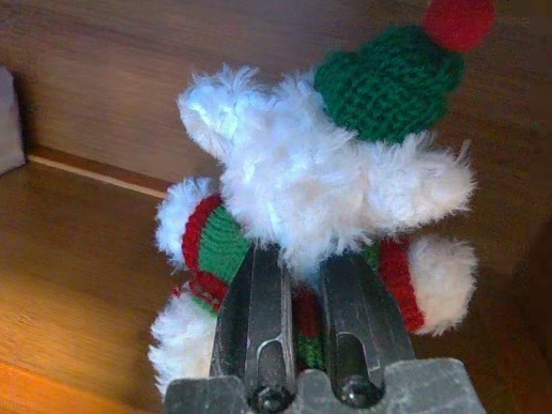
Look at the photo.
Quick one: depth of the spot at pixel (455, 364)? It's 2.7 inches away.
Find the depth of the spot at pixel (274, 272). I'd say 3.5 inches.
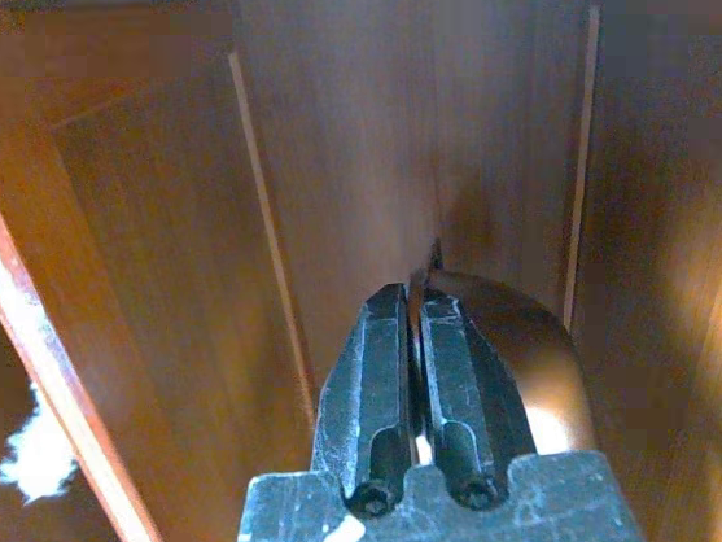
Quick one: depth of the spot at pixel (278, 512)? It's 2.4 inches away.
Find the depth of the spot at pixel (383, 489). I'd say 2.6 inches.
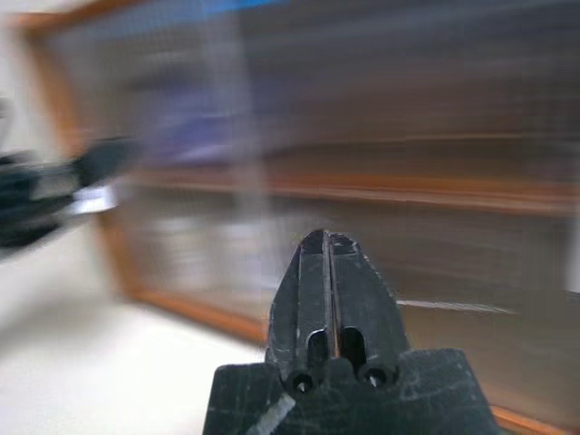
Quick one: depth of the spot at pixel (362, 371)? It's 2.4 inches away.
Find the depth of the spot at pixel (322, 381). I'd say 2.4 inches.
